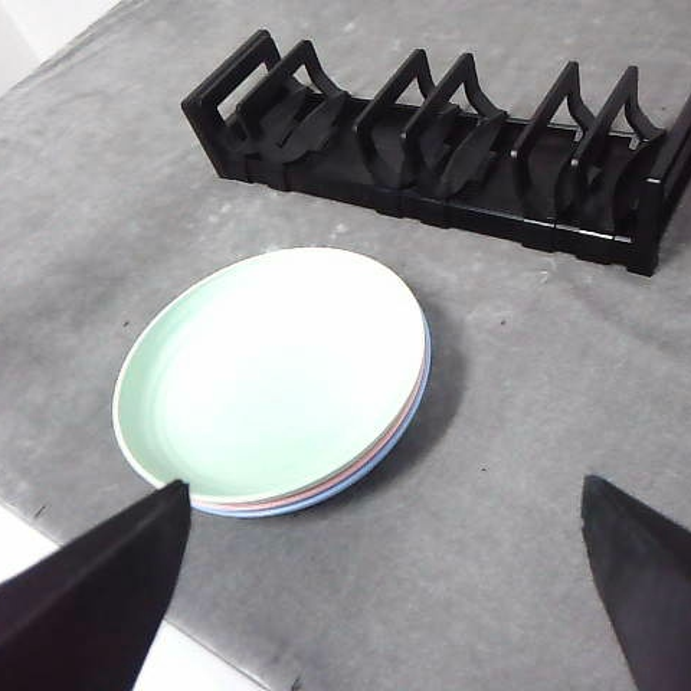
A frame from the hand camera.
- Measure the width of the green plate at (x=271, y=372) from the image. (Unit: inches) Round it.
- It measures about 8 in.
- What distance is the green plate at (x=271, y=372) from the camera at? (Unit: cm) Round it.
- I'd estimate 45 cm.
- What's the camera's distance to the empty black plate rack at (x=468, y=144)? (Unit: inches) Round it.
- That's 20 in.
